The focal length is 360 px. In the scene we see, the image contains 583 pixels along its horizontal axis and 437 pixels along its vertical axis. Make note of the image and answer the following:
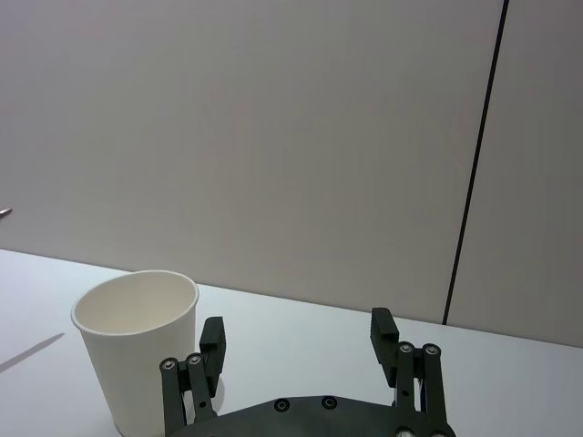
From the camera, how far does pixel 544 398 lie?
331mm

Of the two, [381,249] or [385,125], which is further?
[381,249]

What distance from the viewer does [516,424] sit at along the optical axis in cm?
30.7

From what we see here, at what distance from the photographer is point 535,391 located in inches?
13.28

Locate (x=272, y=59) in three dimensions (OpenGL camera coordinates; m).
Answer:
(-0.017, 0.162, -0.363)

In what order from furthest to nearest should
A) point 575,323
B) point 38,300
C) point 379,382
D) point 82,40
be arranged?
point 38,300
point 82,40
point 575,323
point 379,382

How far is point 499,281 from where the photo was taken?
1.251 ft

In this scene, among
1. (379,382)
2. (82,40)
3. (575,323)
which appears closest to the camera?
(379,382)

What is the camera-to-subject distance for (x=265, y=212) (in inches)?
16.82

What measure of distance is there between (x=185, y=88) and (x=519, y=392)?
46.0 centimetres

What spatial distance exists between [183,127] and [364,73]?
0.212 m

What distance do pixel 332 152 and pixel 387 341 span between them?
260mm

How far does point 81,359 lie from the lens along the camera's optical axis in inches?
14.33

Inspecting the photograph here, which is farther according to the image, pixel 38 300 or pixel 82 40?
pixel 38 300

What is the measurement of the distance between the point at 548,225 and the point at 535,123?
0.335ft

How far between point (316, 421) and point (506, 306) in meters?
0.367

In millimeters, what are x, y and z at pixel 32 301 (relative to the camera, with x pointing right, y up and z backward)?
(-330, -107, -456)

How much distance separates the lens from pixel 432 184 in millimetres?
364

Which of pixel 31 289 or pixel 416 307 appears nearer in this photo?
pixel 416 307

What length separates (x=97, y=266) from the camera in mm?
535

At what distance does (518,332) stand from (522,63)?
28.1 cm

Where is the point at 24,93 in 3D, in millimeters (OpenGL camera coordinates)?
(-346, 164, -463)

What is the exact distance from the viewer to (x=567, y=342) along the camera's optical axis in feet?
1.264
